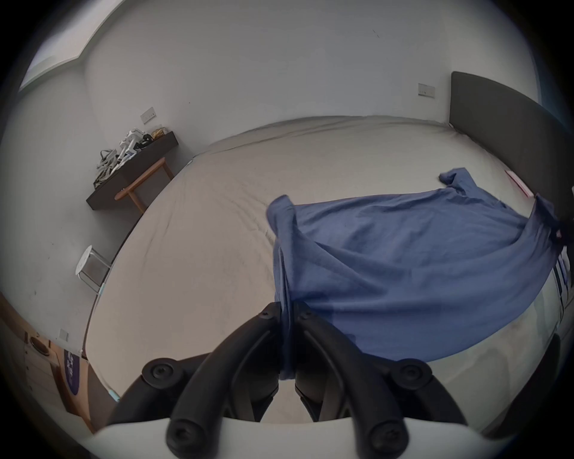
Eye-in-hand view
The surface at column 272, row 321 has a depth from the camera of 8 cm.
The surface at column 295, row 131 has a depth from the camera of 83 cm.
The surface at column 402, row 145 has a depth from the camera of 55 cm.
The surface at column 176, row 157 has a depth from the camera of 123 cm.
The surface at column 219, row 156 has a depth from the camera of 83 cm.
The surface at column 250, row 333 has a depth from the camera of 7 cm.
